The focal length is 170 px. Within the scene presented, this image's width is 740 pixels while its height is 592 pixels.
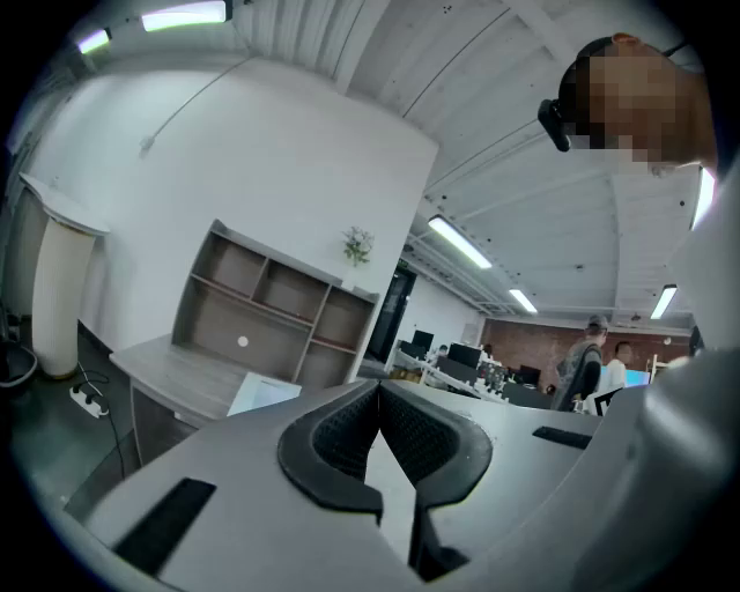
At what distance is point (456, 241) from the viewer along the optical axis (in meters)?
1.989

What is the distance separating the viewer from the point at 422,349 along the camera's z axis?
3163mm

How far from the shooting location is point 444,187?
1.776 meters

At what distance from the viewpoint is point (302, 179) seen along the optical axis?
2.766 feet

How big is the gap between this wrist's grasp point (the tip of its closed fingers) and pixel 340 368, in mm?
934

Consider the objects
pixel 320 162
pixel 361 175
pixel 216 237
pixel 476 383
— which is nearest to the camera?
pixel 216 237

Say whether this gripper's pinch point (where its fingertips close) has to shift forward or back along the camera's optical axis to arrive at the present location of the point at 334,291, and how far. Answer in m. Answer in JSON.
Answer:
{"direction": "forward", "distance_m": 0.824}

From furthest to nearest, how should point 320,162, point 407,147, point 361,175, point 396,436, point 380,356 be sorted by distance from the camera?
1. point 380,356
2. point 407,147
3. point 361,175
4. point 320,162
5. point 396,436

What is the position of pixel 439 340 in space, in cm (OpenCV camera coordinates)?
(179.5, 120.6, 445.3)

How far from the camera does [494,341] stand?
4.628 metres

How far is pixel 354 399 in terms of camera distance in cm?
8.3

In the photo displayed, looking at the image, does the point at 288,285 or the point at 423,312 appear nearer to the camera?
the point at 288,285

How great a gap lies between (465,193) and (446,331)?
144.99 inches

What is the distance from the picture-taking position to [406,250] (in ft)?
10.306

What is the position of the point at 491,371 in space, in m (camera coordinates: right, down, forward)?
(1.681, 1.078, 2.085)

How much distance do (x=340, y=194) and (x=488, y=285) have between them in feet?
12.405

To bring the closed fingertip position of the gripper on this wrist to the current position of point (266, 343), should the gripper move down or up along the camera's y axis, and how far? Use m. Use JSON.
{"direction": "down", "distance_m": 0.194}

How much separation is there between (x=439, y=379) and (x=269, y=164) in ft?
11.401

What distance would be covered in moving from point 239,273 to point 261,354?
425 millimetres

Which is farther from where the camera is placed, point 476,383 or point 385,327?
point 385,327

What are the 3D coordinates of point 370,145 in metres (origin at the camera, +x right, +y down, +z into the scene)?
(-0.017, -1.047, 0.993)

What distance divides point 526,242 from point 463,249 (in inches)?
38.34

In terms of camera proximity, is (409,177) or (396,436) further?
(409,177)

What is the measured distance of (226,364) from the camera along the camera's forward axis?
64.6 centimetres

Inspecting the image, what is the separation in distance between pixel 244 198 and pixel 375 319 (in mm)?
997

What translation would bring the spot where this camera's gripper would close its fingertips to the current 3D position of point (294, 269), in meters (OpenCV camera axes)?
(-0.393, -0.180, 0.698)

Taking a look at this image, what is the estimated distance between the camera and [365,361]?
3.665m
